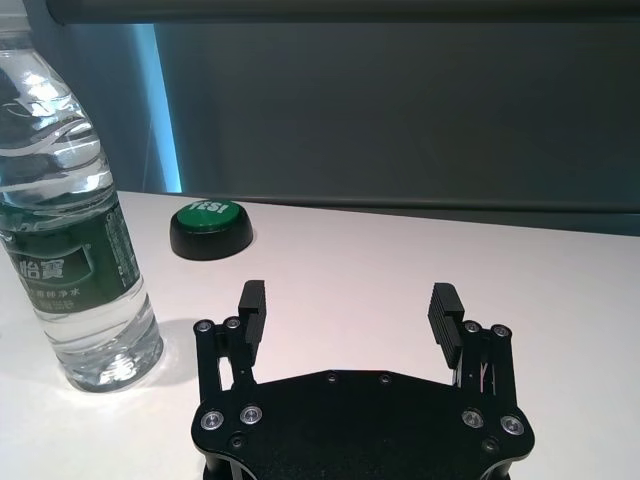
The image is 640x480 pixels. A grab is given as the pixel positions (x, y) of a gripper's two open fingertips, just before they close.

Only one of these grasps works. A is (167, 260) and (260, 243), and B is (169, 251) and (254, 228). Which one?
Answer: B

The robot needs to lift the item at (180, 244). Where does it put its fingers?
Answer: [[167, 247], [256, 233]]

